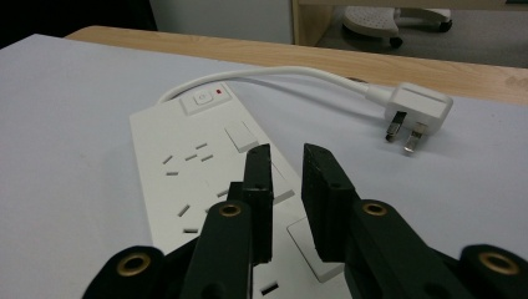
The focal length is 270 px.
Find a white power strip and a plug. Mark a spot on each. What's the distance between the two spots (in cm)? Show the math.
White power strip: pixel (197, 132), depth ≈ 19.1 cm
Plug: pixel (419, 106), depth ≈ 17.1 cm
Gap across the image ≈ 14.6 cm
Depth gap = 19.1 − 17.1 = 2.0 cm
Straight-line distance = √(gap across the image² + depth gap²) = √(14.6² + 2.0²) = 14.7 cm
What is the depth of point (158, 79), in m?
0.30
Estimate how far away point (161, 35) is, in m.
0.46
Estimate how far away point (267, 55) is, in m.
0.36
